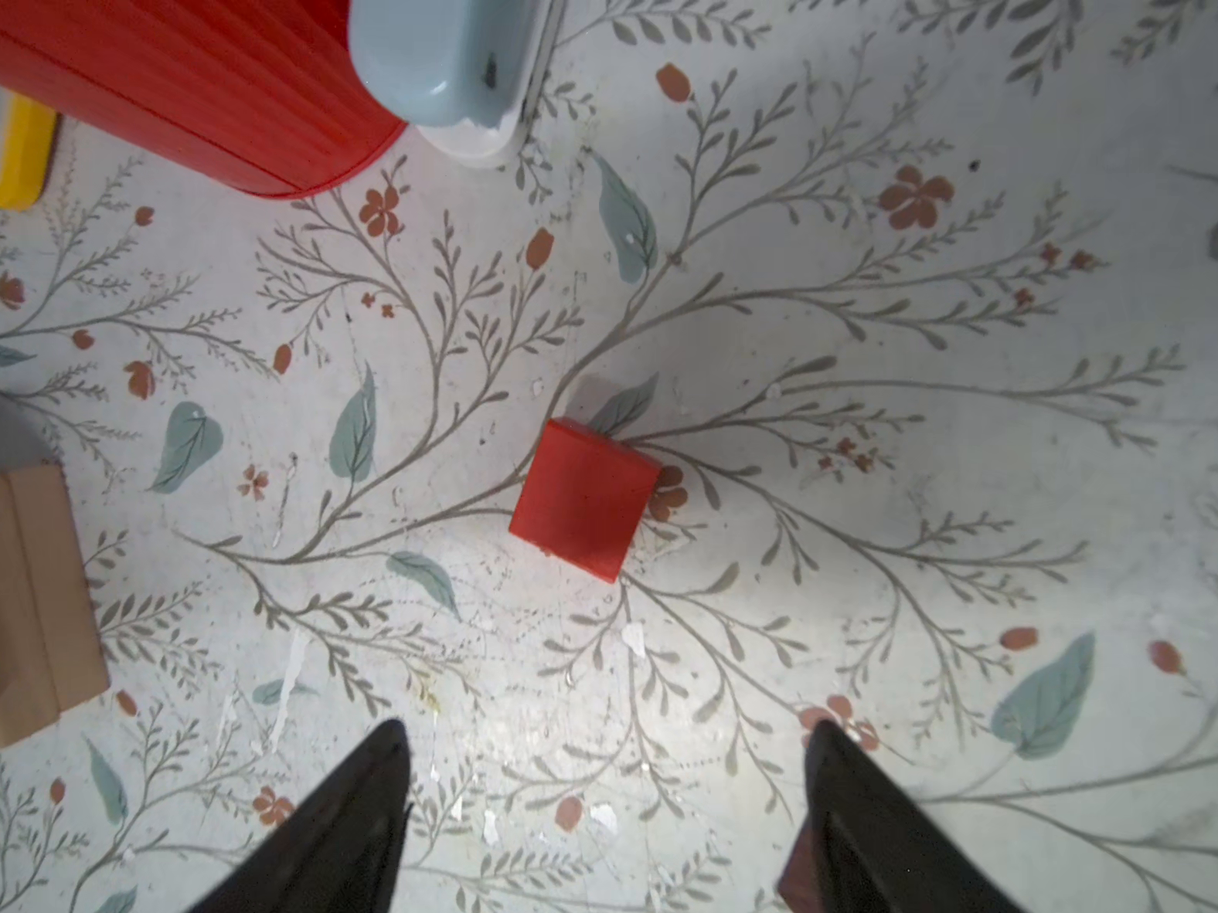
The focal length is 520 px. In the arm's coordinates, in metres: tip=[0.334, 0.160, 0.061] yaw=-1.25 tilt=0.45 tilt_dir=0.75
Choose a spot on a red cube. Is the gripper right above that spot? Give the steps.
Red cube: pixel (584, 497)
Spot straight below the gripper: (641, 633)
Error right in the image ≈ -0.012 m
Error up in the image ≈ 0.038 m
Image right, in the arm's axes = (cos(yaw), sin(yaw)) = (cos(-1.25), sin(-1.25)) = (0.315, -0.949)
Image up, in the arm's axes = (-sin(yaw), cos(yaw)) = (0.949, 0.315)
Move = error right * image right + error up * image up = -0.012 * (0.315, -0.949) + 0.038 * (0.949, 0.315) = (0.032, 0.023) m
Target = tip + move = (0.334, 0.160) + (0.032, 0.023) = (0.366, 0.183) m
Distance to move = sqrt(0.032^2 + 0.023^2) = 0.039 m
Lined up (within 0.02 m)? 0.039 >= 0.02, so no
